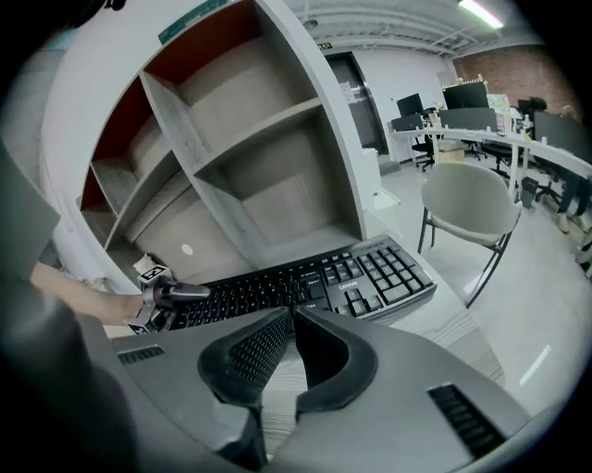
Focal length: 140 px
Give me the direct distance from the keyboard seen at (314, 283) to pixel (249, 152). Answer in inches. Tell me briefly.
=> Looks like 11.8 in.
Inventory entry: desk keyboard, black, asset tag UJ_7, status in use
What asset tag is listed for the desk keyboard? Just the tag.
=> UJ_7
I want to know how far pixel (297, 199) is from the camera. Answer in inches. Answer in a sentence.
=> That's 13.5 in.
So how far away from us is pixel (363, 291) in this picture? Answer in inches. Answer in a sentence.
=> It's about 6.9 in away.
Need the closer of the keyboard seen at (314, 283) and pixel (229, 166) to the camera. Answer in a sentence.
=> The keyboard seen at (314, 283) is nearer the lens.
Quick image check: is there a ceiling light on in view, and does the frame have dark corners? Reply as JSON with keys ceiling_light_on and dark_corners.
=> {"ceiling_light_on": true, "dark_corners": true}
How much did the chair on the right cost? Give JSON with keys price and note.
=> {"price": null, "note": "can't tell the price from a photo"}
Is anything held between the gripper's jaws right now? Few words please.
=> No, nothing held.
